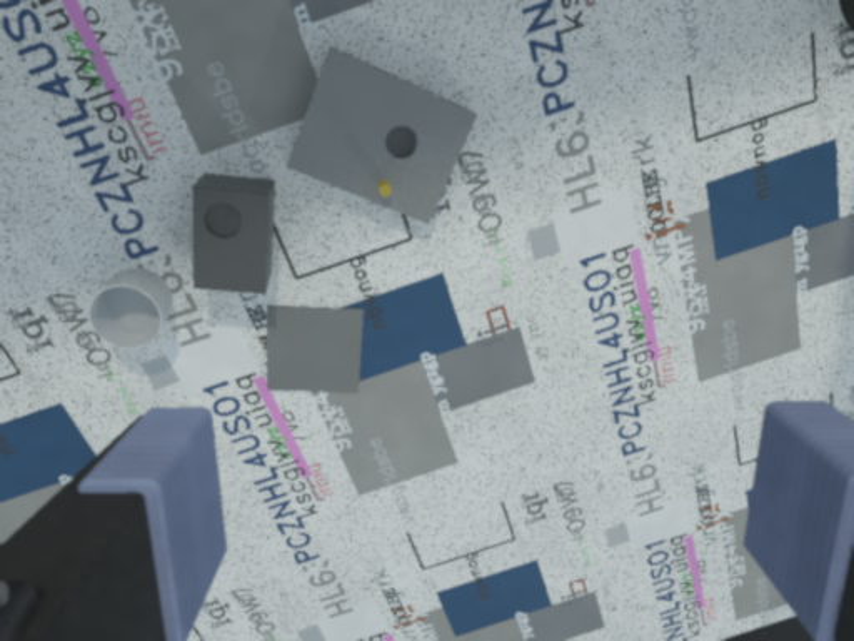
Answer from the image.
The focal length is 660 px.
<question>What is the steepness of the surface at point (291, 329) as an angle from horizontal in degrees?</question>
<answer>0</answer>
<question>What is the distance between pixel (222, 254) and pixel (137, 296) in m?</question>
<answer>0.09</answer>
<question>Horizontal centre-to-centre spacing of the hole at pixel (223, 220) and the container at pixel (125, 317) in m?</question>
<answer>0.10</answer>
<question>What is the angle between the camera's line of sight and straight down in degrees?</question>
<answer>25</answer>
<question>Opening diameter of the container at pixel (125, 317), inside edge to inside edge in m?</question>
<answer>0.04</answer>
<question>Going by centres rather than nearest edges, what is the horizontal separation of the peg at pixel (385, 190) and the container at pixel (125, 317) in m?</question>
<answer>0.19</answer>
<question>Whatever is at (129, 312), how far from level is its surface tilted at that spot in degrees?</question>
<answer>0</answer>
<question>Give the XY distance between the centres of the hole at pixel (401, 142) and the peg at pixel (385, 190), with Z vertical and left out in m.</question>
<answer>0.03</answer>
